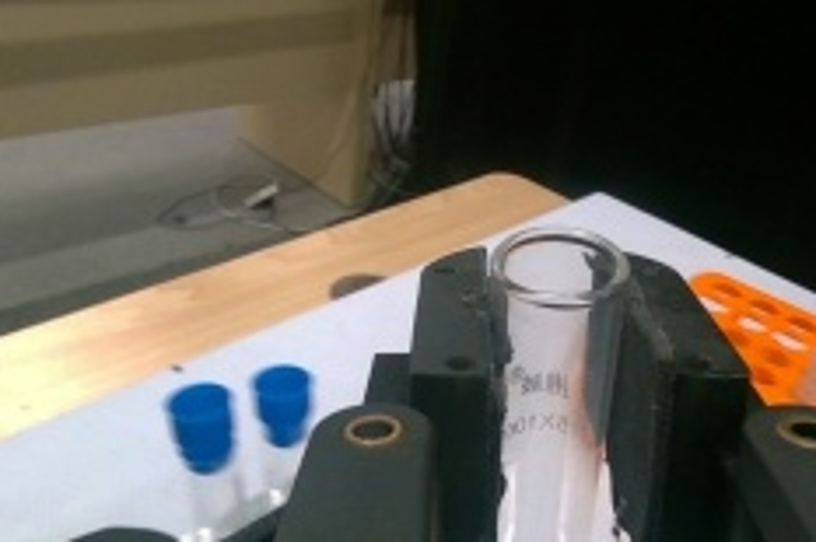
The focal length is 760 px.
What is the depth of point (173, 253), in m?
1.740
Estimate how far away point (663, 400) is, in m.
0.077
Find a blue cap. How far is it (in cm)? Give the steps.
Location: (201, 417)
Opposite edges: (198, 386), (204, 470)
Span in pixels = √((204 − 198)² + (470 − 386)²) = 84 px
Physical span ≈ 2.2 cm
Distance from the camera = focal length × physical span ÷ span in pixels = 760 × 2.2 ÷ 84 = 19.9 cm
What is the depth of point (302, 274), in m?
0.520
